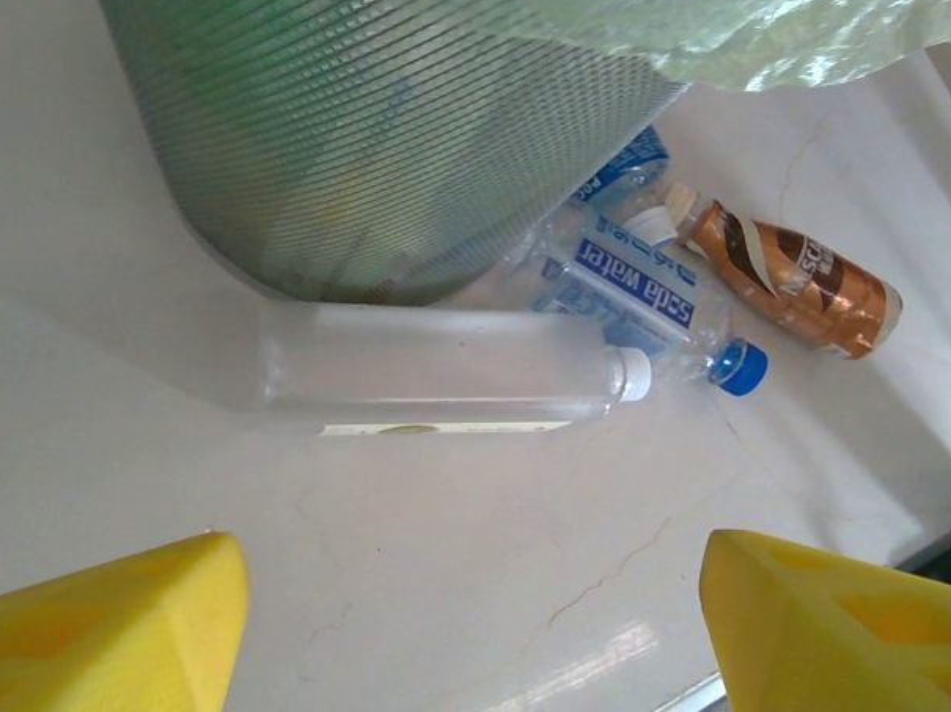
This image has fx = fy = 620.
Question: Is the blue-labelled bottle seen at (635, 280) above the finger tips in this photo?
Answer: Yes.

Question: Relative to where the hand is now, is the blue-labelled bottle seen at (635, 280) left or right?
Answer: The blue-labelled bottle seen at (635, 280) lies to the gripper's right.

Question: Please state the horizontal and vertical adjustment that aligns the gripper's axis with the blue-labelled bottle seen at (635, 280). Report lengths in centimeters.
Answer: The sideways and vertical offset from the gripper's axis to the blue-labelled bottle seen at (635, 280) is 9.0 centimeters to the right and 4.7 centimeters down.

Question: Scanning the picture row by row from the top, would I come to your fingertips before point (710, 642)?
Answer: Yes.

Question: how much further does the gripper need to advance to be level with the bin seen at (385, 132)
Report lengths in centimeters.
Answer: Along the tool axis, the bin seen at (385, 132) sits beyond the tool tip by 11.2 centimeters.

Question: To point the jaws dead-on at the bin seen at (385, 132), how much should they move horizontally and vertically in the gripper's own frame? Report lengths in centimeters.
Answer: To line the gripper up with the bin seen at (385, 132) in its own frame, it should move 2.4 centimeters to the left and 4.8 centimeters up.

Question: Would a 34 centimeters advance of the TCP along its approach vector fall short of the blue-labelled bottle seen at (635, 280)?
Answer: No

